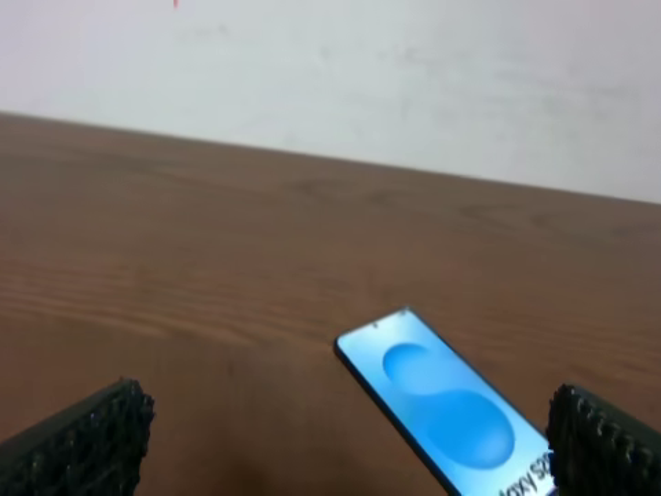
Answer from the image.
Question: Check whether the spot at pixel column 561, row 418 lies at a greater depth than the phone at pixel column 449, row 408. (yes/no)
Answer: no

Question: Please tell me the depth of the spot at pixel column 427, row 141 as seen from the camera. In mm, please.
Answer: 592

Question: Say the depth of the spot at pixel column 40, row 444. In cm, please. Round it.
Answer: 7

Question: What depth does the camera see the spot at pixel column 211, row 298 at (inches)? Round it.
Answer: 14

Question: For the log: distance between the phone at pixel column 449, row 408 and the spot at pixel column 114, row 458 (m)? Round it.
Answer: 0.24

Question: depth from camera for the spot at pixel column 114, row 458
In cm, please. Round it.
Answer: 9

